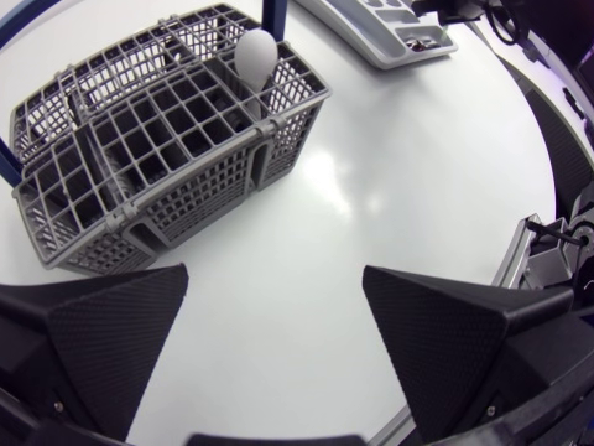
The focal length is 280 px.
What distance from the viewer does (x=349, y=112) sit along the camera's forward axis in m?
0.333

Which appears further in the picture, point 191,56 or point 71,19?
point 71,19

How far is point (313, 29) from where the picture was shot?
0.381 meters

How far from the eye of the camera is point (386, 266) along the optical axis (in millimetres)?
281

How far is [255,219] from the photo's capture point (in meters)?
0.266

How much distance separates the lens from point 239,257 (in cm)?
25.2

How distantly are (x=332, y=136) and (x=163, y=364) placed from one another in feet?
0.977

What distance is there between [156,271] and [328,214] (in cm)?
21.8

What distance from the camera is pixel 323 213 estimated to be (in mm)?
283

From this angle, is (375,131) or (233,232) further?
(375,131)

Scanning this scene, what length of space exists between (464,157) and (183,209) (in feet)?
1.266

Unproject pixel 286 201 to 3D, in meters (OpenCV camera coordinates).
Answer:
(-0.010, -0.021, 0.279)

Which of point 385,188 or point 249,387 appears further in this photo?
point 385,188

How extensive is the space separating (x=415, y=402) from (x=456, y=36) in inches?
30.90

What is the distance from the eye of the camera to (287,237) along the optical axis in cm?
26.8

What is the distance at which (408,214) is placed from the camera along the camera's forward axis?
1.005 ft

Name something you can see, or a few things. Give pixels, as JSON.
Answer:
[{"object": "basket", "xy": [165, 136]}]

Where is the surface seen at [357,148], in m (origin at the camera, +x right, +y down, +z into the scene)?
(0.072, -0.087, 0.318)
